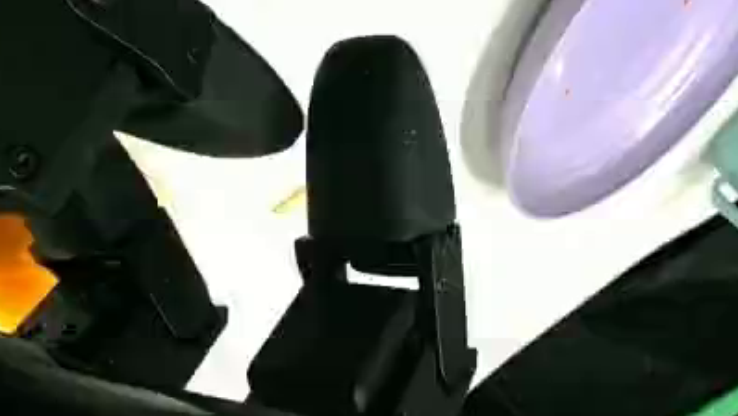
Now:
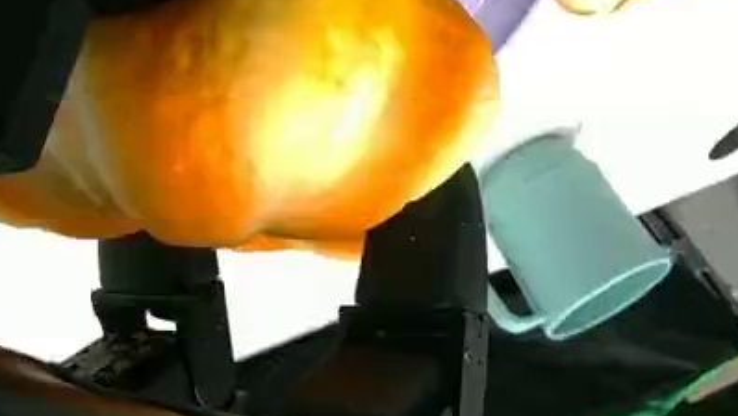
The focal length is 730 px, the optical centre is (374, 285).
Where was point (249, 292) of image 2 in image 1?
[569, 267]
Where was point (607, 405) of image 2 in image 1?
out of view
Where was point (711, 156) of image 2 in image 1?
out of view
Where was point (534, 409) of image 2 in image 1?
out of view
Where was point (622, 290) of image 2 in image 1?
out of view
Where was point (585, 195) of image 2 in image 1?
out of view
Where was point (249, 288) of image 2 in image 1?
[569, 264]
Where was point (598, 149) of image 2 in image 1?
out of view
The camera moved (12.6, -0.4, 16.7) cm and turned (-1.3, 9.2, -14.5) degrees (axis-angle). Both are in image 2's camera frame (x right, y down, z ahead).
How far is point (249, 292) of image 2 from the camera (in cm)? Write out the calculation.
In image 1: (569, 267)
Lens distortion: small
Without the rotation = (569, 267) rotated by (1.3, -9.2, 14.5) degrees = (449, 285)
Shift in x = 449 - 249 = 200 px
Pixels from centre = 449 - 374 = 75 px
Depth = (focal length * move right - pixels from centre * move ahead) / shift = (730 * 12.6 - 75 * 16.7) / 200 = (9198 - 1252.5) / 200 = 7945.5 / 200 = 39.7 cm
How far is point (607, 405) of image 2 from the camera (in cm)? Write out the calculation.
In image 1: out of view, so can't triangulate
Depth: about 91.3 cm
